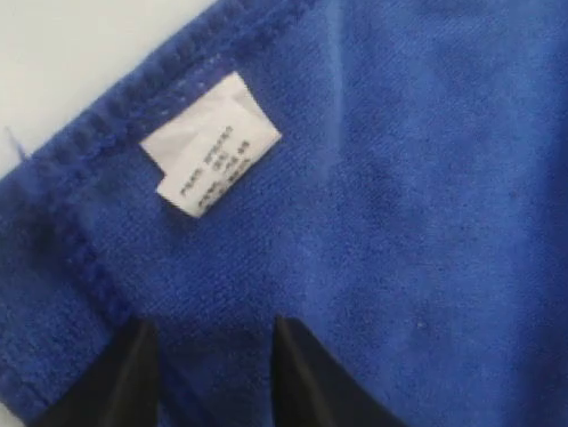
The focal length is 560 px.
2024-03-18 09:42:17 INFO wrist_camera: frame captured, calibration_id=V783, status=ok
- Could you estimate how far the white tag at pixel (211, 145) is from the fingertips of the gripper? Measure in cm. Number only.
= 5
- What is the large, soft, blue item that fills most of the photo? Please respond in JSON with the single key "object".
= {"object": "cloth"}
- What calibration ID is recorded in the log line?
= The recorded calibration ID is V783.
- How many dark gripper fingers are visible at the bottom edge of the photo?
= Two fingers
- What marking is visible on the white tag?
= The white tag bears several lines of dark printed text.
